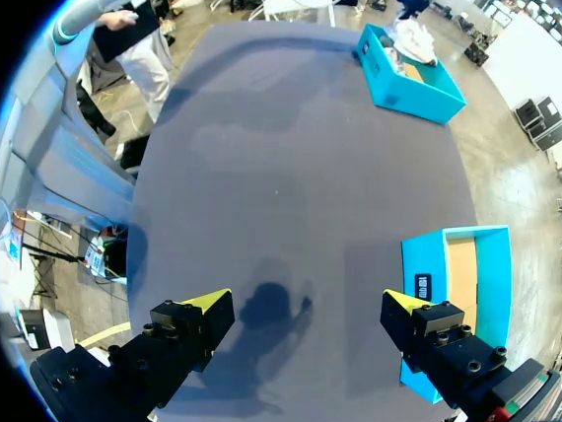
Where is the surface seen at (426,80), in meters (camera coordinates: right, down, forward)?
(0.569, -0.552, 0.568)

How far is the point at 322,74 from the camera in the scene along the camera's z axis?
550 mm

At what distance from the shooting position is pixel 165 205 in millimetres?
422

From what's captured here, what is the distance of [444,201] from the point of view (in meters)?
0.446

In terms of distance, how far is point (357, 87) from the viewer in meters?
0.542

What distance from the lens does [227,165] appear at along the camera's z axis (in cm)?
45.1

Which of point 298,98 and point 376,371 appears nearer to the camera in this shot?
point 376,371

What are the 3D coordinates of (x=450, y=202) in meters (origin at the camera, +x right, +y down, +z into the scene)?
(0.475, -0.029, 0.446)

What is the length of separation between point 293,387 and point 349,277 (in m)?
0.279

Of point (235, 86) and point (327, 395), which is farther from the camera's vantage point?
point (235, 86)

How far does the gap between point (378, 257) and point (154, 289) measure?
19.54 inches

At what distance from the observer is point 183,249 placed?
398 millimetres

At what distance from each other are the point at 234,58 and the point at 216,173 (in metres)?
0.459

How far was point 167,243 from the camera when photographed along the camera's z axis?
0.400 metres

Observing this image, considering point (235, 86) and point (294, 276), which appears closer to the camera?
point (294, 276)

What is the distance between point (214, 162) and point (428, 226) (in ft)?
1.782

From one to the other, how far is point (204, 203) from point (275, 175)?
0.541ft

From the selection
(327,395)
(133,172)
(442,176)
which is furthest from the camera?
(133,172)

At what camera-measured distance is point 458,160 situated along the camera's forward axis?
19.34 inches

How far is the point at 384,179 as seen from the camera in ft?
1.488

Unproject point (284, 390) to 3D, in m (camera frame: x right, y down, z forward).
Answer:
(-0.009, 0.382, 0.320)

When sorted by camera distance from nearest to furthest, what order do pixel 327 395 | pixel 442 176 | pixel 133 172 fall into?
pixel 327 395, pixel 442 176, pixel 133 172

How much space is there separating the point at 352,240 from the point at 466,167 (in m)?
1.998
